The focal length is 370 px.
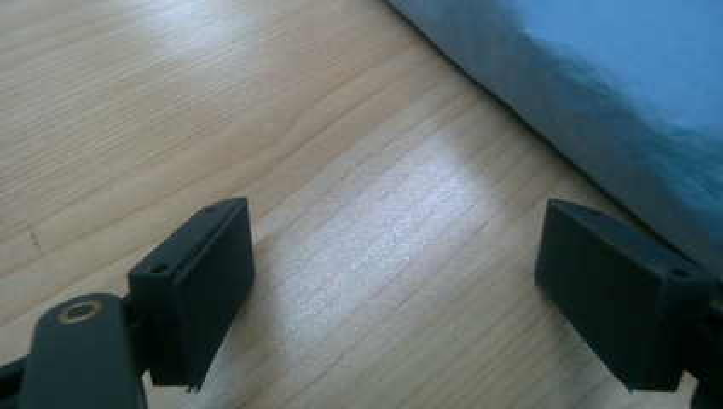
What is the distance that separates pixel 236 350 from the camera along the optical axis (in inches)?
3.74

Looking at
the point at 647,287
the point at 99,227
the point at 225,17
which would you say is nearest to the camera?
the point at 647,287

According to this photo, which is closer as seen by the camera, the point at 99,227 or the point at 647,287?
the point at 647,287

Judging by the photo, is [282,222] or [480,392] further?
[282,222]

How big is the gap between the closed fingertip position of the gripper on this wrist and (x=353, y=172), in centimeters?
2.2

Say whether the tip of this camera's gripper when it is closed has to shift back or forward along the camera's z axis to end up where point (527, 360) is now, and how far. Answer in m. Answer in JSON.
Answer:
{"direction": "back", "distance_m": 0.020}

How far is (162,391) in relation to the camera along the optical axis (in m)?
0.083

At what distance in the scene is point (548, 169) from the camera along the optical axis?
11.9 centimetres

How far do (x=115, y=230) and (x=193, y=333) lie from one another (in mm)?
68

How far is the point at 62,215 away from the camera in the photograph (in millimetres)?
112

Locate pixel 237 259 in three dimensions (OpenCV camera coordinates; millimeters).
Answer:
(-28, 12, 83)

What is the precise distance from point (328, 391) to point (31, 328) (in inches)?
3.17

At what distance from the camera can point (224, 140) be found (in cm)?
12.5

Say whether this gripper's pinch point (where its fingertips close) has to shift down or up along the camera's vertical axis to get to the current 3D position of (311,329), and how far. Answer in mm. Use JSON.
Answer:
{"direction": "down", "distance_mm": 25}

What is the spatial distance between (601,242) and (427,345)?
1.88 inches

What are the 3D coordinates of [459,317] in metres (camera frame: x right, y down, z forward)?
(0.026, 0.030, 0.098)

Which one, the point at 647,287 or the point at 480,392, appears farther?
the point at 480,392

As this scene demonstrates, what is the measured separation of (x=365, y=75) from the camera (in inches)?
5.46

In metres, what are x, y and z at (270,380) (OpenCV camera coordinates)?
(-0.023, 0.044, 0.092)

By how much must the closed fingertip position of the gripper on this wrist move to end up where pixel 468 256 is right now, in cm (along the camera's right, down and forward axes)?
(2.1, 0.7, -0.8)

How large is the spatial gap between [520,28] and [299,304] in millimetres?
91

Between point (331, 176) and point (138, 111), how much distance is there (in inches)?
2.95

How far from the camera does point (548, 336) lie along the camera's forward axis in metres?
0.096

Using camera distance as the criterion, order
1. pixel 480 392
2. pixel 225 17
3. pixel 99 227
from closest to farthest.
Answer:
pixel 480 392 → pixel 99 227 → pixel 225 17

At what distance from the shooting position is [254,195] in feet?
0.378

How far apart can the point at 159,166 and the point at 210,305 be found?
7.2 centimetres

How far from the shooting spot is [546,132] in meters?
0.114
